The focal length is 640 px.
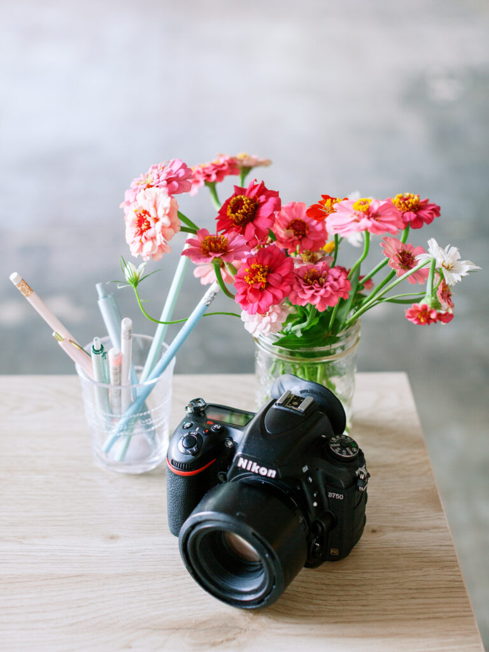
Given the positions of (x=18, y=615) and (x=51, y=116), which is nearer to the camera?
(x=18, y=615)

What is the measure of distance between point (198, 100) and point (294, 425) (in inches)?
48.2

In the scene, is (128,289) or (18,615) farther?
(128,289)

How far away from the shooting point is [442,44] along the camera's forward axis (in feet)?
5.32

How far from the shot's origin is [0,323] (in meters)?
1.59

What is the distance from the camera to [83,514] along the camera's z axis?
661mm

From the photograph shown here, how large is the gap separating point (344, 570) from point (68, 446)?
13.7 inches

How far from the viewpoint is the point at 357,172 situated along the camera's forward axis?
1.61 m

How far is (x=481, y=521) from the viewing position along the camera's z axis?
125 cm

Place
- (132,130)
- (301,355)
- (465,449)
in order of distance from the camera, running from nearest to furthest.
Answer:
(301,355)
(465,449)
(132,130)

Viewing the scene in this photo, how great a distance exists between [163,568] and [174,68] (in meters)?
1.29

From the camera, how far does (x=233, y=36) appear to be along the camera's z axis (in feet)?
5.15

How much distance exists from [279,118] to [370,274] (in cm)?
105

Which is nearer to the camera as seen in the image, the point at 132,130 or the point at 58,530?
the point at 58,530

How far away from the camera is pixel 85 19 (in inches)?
61.5

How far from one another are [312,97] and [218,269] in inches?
46.1

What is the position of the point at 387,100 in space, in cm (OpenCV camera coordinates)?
(36, -57, 162)

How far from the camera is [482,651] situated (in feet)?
1.72

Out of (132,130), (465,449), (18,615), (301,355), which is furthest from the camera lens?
(132,130)

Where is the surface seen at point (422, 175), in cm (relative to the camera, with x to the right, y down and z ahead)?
(45, -38, 162)

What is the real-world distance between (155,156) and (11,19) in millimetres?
470

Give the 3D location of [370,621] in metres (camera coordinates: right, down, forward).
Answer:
(0.11, 0.26, 0.55)

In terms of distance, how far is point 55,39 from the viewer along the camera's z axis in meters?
1.57
